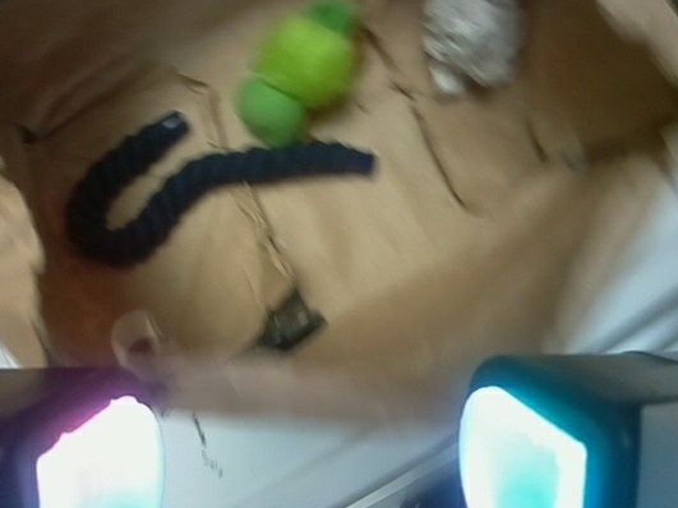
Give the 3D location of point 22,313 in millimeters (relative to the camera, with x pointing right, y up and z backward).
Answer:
(-75, -14, -92)

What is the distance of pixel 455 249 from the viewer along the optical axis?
241mm

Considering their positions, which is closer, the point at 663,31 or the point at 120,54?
the point at 663,31

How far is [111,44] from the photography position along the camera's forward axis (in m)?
0.211

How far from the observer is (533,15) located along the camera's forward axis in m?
0.208

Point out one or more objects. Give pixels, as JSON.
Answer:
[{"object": "blue rope", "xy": [183, 184]}]

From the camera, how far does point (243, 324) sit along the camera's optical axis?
0.229 metres

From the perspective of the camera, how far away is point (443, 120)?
249 mm

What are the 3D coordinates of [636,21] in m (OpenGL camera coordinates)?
(0.094, 0.072, -0.128)

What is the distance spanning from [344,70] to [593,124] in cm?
12.4

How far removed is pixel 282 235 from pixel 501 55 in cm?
15.0

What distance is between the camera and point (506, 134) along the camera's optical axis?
0.818 ft

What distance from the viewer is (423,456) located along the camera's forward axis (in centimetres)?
23.5

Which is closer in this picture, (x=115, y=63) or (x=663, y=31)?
(x=663, y=31)

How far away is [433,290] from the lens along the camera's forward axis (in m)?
0.234

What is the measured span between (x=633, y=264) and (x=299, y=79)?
213 millimetres

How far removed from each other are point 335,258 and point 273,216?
42 millimetres
